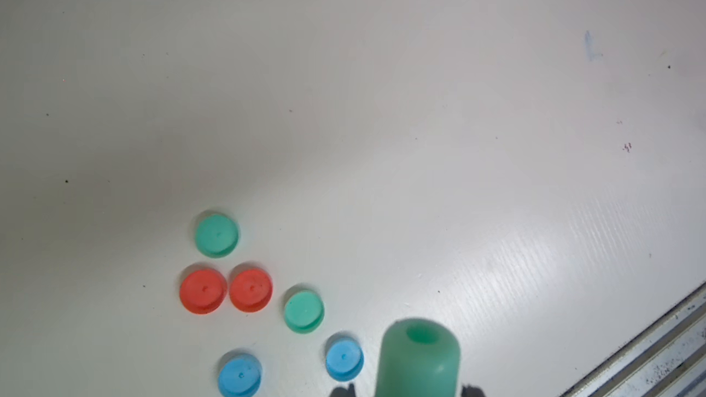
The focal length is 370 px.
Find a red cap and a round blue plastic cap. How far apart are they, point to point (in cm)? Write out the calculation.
Red cap: at (250, 284), depth ≈ 24.1 cm
Round blue plastic cap: at (243, 372), depth ≈ 24.0 cm
Difference across the image ≈ 5.5 cm
Depth difference = 24.1 − 24.0 = 0.1 cm
Distance = √(difference across the image² + depth difference²) = √(5.5² + 0.1²) = 5.5 cm
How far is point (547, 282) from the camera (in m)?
0.291
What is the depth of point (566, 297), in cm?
29.4
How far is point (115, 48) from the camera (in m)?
0.227
